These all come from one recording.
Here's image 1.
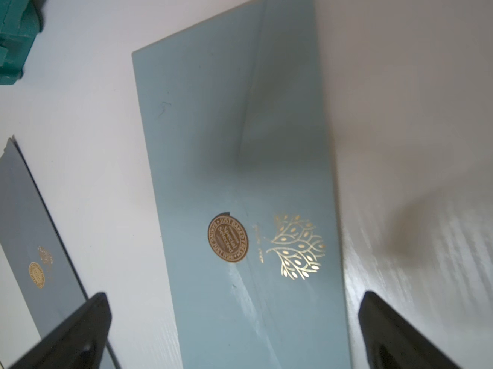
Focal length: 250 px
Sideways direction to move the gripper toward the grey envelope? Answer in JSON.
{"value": "left"}
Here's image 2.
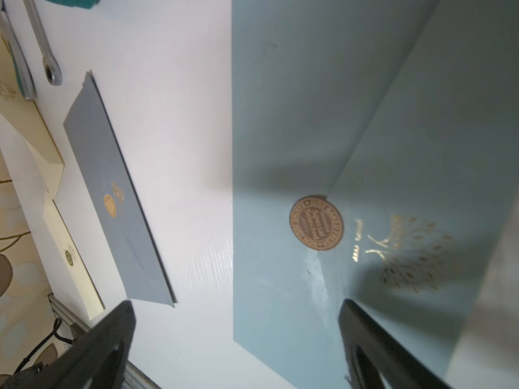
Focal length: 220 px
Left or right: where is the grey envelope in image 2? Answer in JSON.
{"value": "left"}
